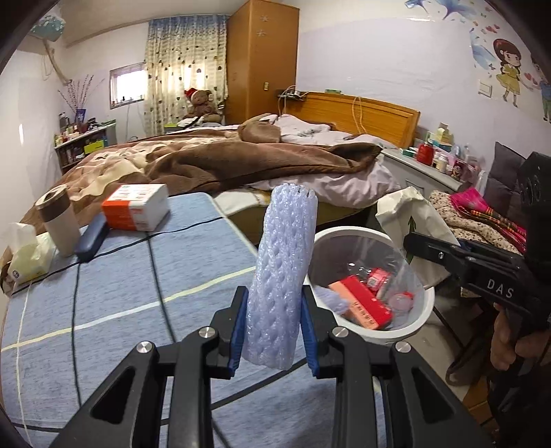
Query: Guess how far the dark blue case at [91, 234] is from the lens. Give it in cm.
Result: Approximately 31.5 cm.
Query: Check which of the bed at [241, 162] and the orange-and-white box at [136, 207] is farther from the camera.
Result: The bed.
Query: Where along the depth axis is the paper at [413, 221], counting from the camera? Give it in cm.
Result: Approximately 15.0 cm.
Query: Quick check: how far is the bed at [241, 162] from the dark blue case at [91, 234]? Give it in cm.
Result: Approximately 54.1 cm.
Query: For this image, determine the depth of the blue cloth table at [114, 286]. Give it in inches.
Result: Approximately 10.1 in.
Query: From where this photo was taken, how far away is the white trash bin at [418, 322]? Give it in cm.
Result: Approximately 22.4 cm.
